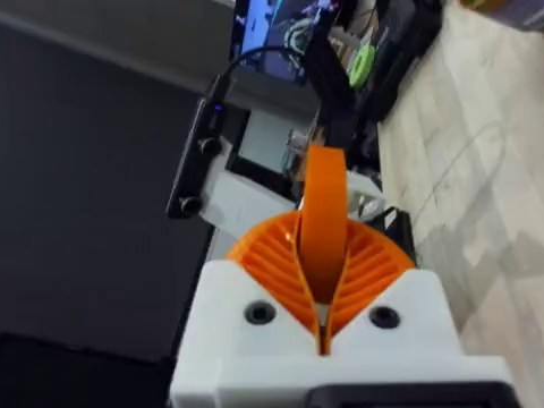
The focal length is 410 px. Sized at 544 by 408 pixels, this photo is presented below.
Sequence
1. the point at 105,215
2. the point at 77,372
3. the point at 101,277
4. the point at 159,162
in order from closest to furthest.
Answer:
1. the point at 77,372
2. the point at 101,277
3. the point at 105,215
4. the point at 159,162

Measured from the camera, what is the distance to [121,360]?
1812mm

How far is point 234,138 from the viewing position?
291.1 centimetres

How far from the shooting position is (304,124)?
3.208m

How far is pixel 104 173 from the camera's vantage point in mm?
2623

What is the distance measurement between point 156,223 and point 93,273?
1.413 ft

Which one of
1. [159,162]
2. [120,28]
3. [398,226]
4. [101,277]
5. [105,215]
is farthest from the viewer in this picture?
[120,28]

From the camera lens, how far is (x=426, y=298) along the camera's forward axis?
0.143 meters

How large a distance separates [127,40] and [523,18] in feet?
10.423

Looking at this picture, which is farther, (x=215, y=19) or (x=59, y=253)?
(x=215, y=19)

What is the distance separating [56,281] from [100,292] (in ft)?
0.719

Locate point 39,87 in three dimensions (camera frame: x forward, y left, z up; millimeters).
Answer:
(2910, 1546, 779)

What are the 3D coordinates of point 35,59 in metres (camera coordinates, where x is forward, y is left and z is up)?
(3.050, 1.645, 1.015)

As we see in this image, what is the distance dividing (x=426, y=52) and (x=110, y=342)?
194.0 cm

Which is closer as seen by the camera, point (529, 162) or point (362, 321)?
point (362, 321)

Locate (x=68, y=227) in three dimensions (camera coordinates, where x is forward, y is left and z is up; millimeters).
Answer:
(2371, 1100, -126)

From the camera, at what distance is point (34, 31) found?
3179mm

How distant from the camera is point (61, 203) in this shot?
244.7cm

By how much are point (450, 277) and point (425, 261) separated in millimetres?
63

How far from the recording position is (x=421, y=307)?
140 mm

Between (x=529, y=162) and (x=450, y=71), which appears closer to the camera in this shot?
(x=529, y=162)

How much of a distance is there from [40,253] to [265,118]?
1705mm

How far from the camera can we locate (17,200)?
2.411 metres
